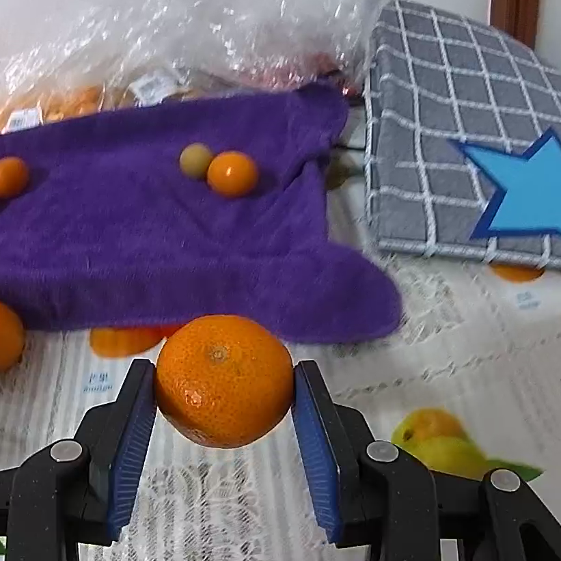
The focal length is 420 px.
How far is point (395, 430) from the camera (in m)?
0.17
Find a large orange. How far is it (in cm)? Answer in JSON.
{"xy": [221, 371], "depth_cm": 10.5}
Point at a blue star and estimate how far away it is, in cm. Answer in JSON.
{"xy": [544, 195], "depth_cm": 22.8}
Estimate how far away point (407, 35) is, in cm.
33.4
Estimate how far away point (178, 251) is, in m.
0.26
